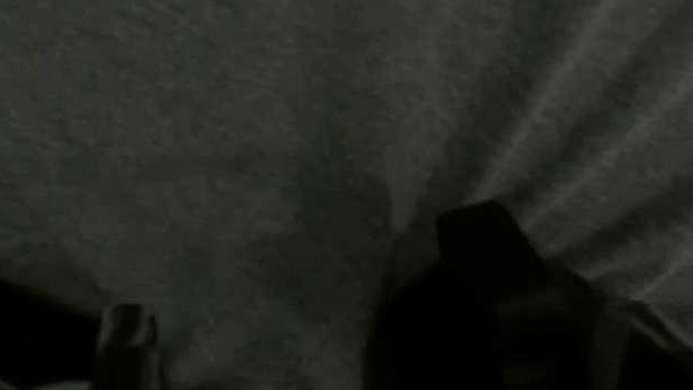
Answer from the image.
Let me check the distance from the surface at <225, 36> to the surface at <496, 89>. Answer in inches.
About 2.9 inches
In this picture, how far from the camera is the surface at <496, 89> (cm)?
About 23.2 centimeters
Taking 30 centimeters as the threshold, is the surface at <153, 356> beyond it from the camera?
Nope
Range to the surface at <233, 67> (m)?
About 0.221 meters
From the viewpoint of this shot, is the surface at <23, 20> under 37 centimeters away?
Yep
